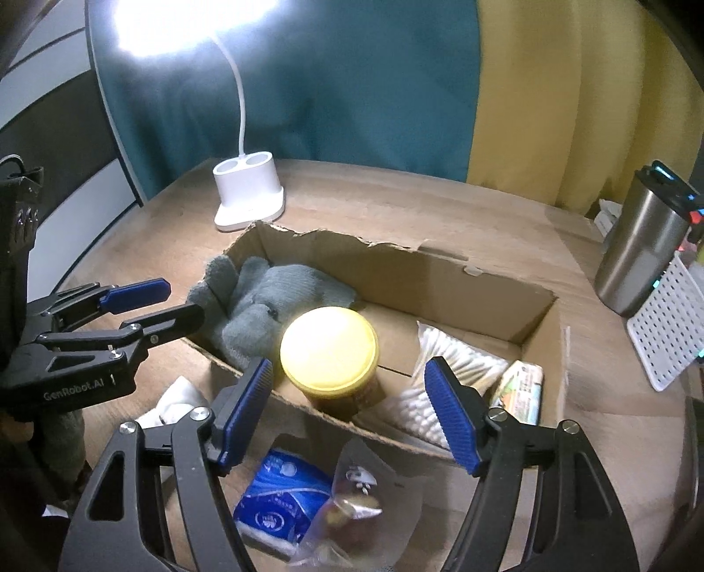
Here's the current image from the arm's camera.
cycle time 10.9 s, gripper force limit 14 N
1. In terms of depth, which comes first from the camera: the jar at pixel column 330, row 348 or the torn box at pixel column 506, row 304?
jar
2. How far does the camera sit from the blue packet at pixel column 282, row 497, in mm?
129
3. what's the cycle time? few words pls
10.9 s
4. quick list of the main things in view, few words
Lamp, cardboard box, grey cloth item, yellow-lidded jar, cotton swabs, blue packet, clear bag, metal tumbler, white basket, robot grippers
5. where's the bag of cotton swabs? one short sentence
It's in the cardboard box, to the right of the yellow-lidded jar.
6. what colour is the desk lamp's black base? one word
White
